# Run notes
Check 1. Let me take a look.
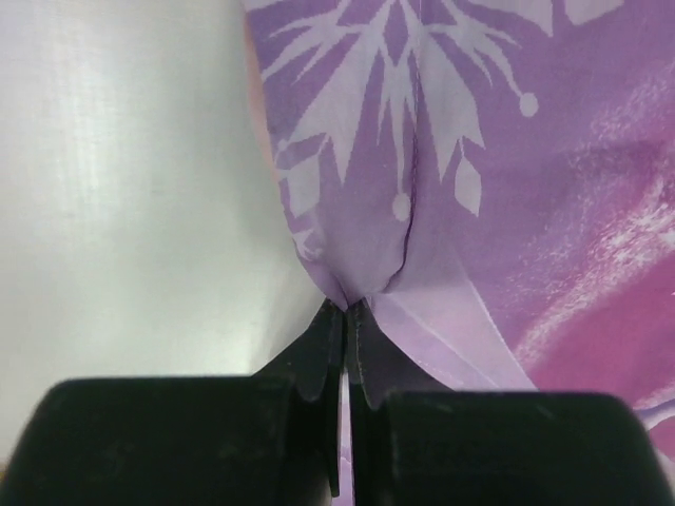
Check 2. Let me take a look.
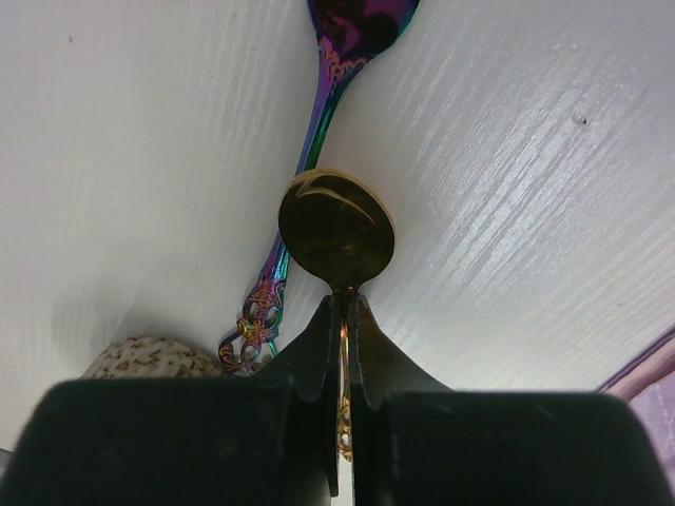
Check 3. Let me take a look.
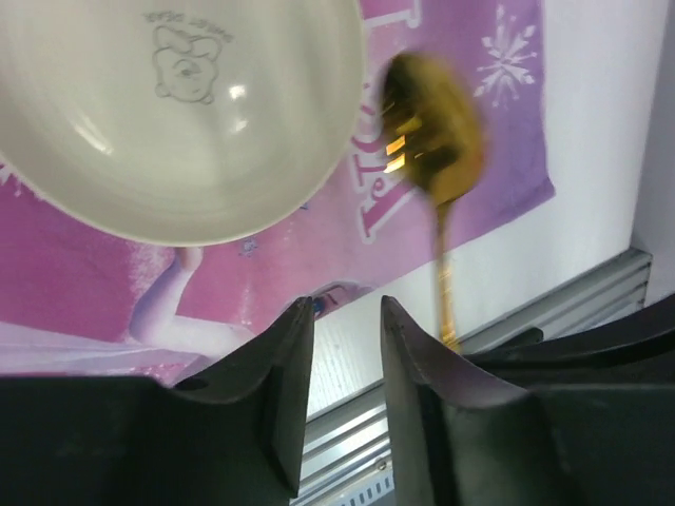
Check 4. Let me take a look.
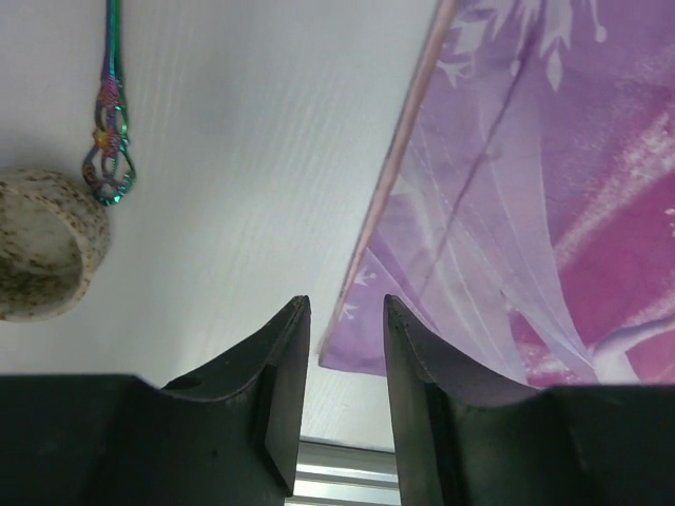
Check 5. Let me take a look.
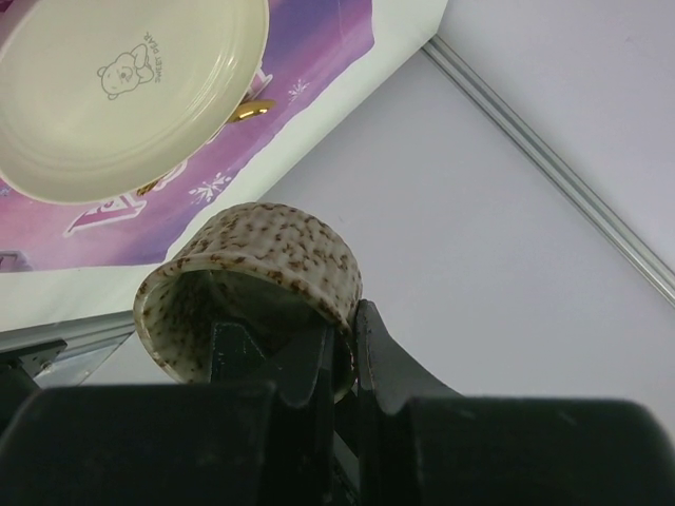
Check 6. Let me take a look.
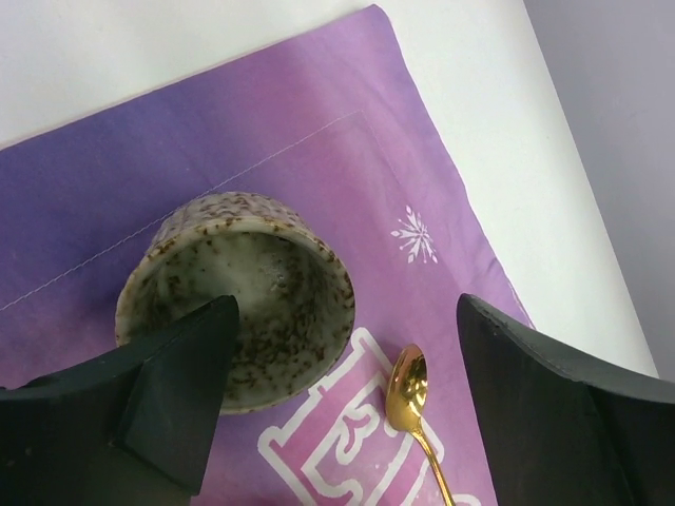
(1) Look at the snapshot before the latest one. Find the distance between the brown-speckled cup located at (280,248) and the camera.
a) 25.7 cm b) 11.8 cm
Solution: b)
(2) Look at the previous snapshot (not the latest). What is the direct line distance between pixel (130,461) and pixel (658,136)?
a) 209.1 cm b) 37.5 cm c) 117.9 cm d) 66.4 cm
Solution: d)
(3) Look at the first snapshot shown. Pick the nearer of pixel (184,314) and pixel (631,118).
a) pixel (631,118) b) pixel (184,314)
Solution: a)
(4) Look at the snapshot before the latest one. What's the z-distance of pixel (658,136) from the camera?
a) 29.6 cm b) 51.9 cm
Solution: b)
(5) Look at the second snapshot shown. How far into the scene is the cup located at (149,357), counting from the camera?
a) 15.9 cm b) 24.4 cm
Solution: a)
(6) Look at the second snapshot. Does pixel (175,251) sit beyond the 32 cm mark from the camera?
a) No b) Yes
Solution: a)
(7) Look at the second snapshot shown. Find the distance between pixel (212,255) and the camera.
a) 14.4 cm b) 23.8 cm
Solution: a)
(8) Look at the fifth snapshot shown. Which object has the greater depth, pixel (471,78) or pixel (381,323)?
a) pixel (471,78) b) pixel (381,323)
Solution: a)
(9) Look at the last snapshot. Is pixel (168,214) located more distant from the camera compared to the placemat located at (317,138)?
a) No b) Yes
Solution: a)
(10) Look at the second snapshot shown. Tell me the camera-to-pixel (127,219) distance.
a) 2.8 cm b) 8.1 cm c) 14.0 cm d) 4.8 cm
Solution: c)
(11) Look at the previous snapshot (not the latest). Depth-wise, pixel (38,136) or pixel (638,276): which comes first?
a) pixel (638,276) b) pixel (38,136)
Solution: b)
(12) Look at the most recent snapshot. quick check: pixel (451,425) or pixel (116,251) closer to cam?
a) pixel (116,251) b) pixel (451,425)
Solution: a)
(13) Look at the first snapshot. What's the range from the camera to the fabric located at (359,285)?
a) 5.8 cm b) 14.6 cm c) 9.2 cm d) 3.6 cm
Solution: b)
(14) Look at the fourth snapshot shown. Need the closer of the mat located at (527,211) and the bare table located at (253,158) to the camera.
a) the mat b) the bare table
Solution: b)
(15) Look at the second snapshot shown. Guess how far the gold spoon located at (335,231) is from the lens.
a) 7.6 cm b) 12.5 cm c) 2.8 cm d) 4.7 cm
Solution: b)
